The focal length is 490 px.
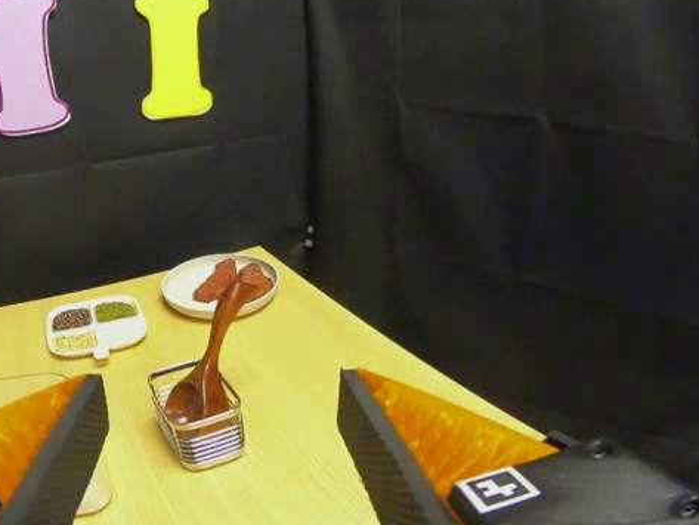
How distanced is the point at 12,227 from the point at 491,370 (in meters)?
1.074

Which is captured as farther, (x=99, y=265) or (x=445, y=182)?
(x=445, y=182)

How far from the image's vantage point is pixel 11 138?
0.654m

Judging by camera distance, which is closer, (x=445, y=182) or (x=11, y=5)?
(x=11, y=5)

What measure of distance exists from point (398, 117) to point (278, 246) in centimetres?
46.5

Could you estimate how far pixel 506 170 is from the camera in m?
0.905

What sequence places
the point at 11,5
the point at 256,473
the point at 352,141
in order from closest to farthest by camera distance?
the point at 256,473 → the point at 11,5 → the point at 352,141

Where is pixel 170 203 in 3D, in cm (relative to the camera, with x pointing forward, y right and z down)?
(93.1, -37.2, -13.5)

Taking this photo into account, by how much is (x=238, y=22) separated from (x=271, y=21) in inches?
3.58

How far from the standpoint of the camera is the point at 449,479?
0.314 ft

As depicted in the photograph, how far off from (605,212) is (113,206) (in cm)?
96.6

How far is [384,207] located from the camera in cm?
109.1

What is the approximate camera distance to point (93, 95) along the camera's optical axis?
73.4 centimetres

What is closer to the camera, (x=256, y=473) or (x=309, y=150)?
(x=256, y=473)

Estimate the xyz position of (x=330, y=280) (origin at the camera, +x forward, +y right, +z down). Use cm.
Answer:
(125.1, -4.8, 5.3)

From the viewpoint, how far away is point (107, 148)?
0.793 meters

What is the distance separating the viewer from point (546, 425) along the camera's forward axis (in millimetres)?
1015

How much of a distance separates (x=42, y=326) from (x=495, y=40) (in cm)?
100.8

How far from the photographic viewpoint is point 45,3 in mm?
594

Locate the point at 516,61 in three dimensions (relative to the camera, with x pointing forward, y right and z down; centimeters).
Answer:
(80.9, 35.0, -40.9)

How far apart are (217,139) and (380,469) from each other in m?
0.964

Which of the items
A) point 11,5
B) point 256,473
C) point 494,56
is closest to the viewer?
point 256,473

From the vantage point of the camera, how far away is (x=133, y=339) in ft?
2.034
